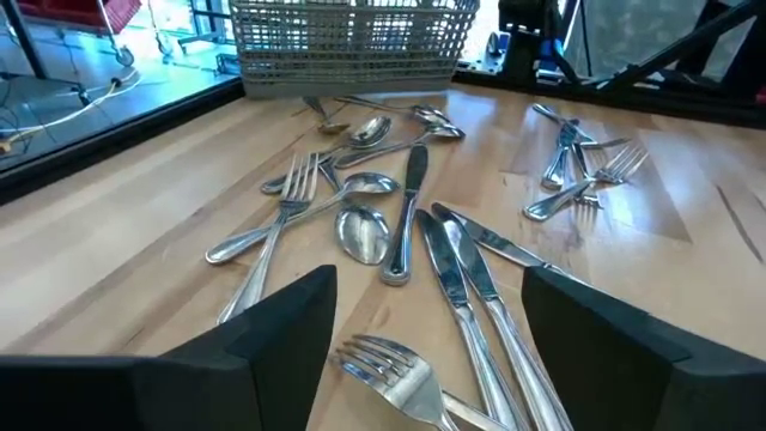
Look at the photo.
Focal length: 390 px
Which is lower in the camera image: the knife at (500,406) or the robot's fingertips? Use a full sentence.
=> In the camera image, the knife at (500,406) appears lower than the robot's fingertips.
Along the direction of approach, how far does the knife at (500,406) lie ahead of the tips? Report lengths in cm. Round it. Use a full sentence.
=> Looking down the gripper's axis, the fingertips are behind the knife at (500,406) by 7 cm.
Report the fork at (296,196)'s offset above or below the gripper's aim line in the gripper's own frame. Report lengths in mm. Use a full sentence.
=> In gripper coordinates, the vertical correction needed to align with the fork at (296,196) is 47 mm down.
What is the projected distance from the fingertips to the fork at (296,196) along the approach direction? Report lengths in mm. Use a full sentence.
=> Ignoring sideways offset, the fork at (296,196) is ahead of the fingertips along the approach axis by 245 mm.
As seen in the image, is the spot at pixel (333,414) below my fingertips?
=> Yes.
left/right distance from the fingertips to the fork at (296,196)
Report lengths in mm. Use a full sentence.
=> To be in line with the fork at (296,196), the fingertips should slide 94 mm to the left.
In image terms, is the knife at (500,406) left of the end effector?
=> no
